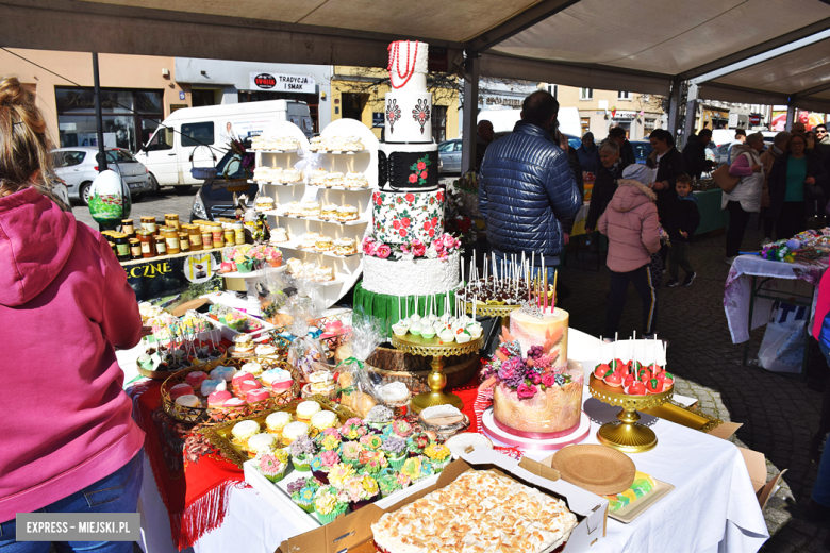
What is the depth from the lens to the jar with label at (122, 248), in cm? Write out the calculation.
Edge pixels: (119, 232), (126, 260)
Actual size across the line of sight ≈ 22.8 cm
Apparent size = sqrt((126 - 119)^2 + (260 - 232)^2) = 29 px
Focal length ≈ 560 px
Depth = focal length * actual size / apparent size = 560 * 22.8 / 29 = 440.3 cm
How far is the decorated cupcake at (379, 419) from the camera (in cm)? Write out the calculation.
Edge pixels: (364, 420), (393, 420)
Actual size across the line of sight ≈ 10.9 cm
Apparent size = 393 - 364 = 29 px
Depth = focal length * actual size / apparent size = 560 * 10.9 / 29 = 210.5 cm
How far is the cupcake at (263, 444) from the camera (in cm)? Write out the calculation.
Edge pixels: (247, 450), (275, 437)
Actual size across the line of sight ≈ 11.7 cm
Apparent size = sqrt((275 - 247)^2 + (450 - 437)^2) = 31 px
Depth = focal length * actual size / apparent size = 560 * 11.7 / 31 = 211.4 cm
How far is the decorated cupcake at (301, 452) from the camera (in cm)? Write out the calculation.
Edge pixels: (302, 434), (302, 471)
Actual size across the line of sight ≈ 13.0 cm
Apparent size = 471 - 434 = 37 px
Depth = focal length * actual size / apparent size = 560 * 13.0 / 37 = 196.8 cm
